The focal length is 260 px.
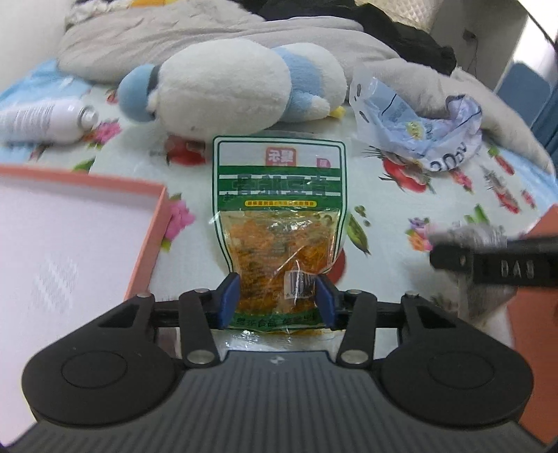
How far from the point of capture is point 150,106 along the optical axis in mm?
203

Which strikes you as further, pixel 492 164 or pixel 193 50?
pixel 492 164

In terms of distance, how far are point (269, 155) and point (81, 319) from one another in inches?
7.11

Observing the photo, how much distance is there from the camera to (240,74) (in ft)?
0.633

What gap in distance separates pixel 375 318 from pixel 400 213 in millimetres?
203

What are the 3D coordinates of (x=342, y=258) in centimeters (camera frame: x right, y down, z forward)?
(5.2, 3.3, 20.9)

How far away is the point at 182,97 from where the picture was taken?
0.625 ft

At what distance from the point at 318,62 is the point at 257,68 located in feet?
0.302

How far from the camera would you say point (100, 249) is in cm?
16.9

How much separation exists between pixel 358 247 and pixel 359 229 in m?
0.021

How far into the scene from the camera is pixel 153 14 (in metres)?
0.536

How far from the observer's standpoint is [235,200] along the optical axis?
0.582 feet

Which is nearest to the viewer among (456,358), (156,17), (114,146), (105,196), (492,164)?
(456,358)

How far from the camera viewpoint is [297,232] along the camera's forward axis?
0.551 ft

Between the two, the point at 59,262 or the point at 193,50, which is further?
the point at 193,50

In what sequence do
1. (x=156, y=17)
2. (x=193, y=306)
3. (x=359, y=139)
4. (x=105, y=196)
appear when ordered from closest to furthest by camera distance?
(x=193, y=306) → (x=105, y=196) → (x=359, y=139) → (x=156, y=17)

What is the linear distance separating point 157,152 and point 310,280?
204mm

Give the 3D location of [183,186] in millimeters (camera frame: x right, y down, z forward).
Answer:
(-87, -29, 227)

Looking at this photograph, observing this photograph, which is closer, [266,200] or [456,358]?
[456,358]

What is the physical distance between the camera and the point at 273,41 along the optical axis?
311 millimetres

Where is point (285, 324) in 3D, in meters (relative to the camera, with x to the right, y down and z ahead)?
(0.004, 0.062, 0.145)

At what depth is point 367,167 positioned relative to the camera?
0.288 m

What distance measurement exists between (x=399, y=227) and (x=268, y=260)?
0.152 meters
